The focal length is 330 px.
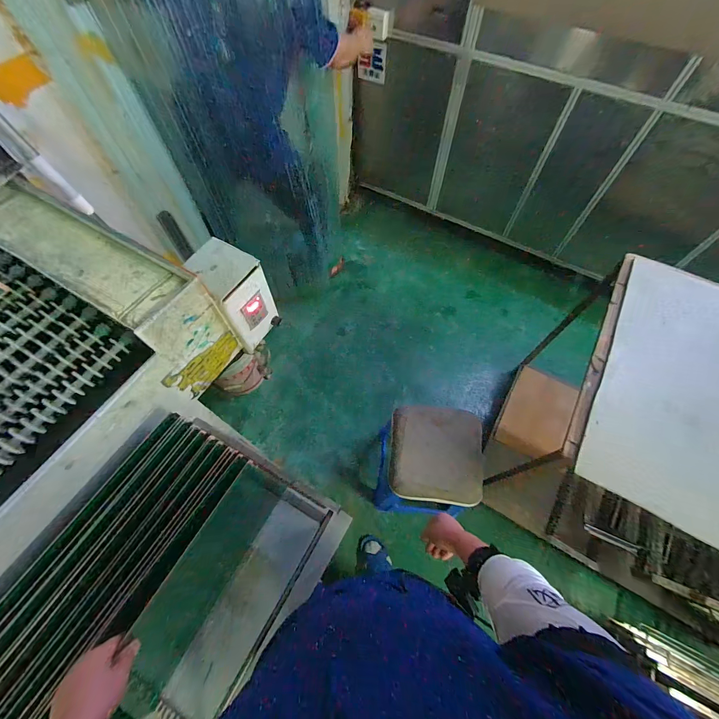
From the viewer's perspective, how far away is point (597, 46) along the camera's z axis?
142.1cm

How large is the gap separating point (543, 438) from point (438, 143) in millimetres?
1626

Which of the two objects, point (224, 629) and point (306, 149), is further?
point (306, 149)

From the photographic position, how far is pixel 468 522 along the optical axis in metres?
1.450

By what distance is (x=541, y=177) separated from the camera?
1879 mm

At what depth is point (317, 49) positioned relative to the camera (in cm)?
107.9

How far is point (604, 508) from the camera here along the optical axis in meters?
1.279

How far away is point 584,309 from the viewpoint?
1.385m

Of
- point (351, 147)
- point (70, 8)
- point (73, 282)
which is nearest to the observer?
point (73, 282)

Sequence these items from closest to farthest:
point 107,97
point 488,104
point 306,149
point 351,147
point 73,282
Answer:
point 73,282
point 107,97
point 306,149
point 488,104
point 351,147

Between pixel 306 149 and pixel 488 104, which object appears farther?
pixel 488 104

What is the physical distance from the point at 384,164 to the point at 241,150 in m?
1.098

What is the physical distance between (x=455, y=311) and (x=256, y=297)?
1.347 meters

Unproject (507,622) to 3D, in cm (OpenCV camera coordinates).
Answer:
(18.0, 31.9, 39.6)

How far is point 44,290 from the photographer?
67.0 centimetres

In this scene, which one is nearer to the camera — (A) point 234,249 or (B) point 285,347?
(A) point 234,249

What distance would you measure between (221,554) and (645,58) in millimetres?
2302

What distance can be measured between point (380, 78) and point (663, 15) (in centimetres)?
112.4

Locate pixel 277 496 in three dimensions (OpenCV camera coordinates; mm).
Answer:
(-240, 398, 951)

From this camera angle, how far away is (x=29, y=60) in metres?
0.682

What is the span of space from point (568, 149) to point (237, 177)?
5.481 ft

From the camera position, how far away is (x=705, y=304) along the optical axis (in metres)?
0.929

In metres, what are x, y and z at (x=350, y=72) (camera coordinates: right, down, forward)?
(-0.045, -1.440, 1.639)
